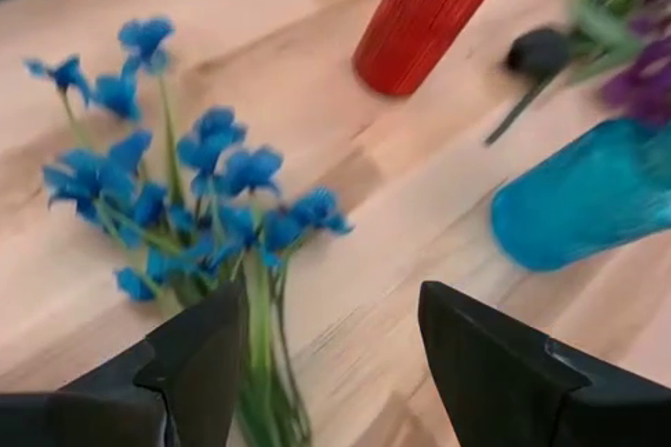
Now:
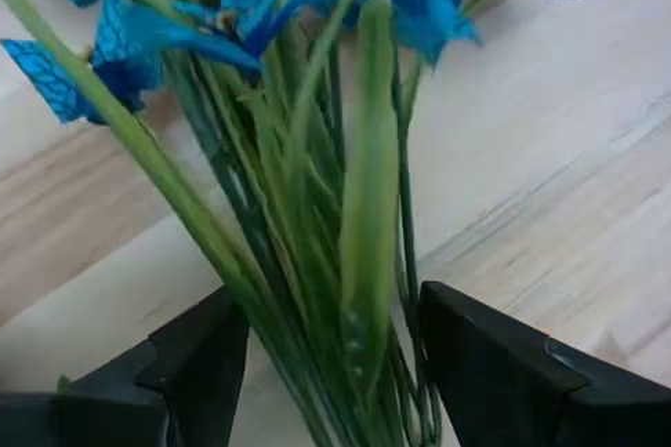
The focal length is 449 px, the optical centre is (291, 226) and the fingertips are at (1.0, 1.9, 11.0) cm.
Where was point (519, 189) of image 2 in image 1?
[338, 319]
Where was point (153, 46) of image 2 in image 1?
[171, 268]
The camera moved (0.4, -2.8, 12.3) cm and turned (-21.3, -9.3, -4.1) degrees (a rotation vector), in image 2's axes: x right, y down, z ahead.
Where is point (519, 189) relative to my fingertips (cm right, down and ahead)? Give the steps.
Match in image 1: (338, 319)
Lens distortion: small
Without the rotation = (338, 319) rotated by (21.3, 9.3, 4.1) degrees = (413, 156)
Parallax in x = 413 − 519 = -106 px
Pixels from centre = 413 − 291 = 122 px
Depth = (focal length × move right − pixels from centre × move ahead) / parallax = (449 × 0.4 − 122 × 12.3) / (-106) = (179.6 − 1500.6) / (-106) = -1321 / (-106) = 12.5 cm
Right of the camera = (x − centre x) × depth / focal length = (519 − 291) × 12.5 / 449 = 6.3 cm
Down from the camera = (y − centre y) × depth / focal length = (189 − 226) × 12.5 / 449 = -1.0 cm
Offset = (right, down, depth) − fingertips = (6.3, -1.0, 12.5) − (1.0, 1.9, 11.0) = (5.3, -2.9, 1.5) cm
Is that point where the fingertips would close? no
